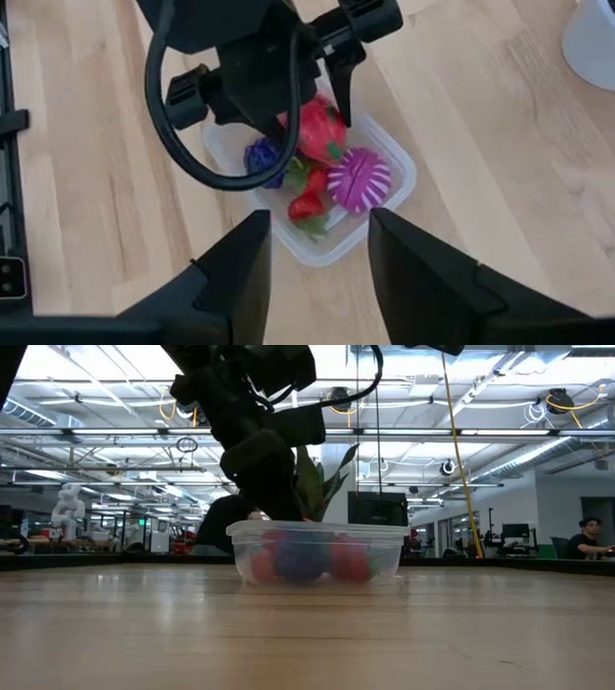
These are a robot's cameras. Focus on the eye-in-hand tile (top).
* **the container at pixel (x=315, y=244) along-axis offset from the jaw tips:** 233 millimeters.
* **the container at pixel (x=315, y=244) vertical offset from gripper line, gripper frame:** Down by 154 millimeters.
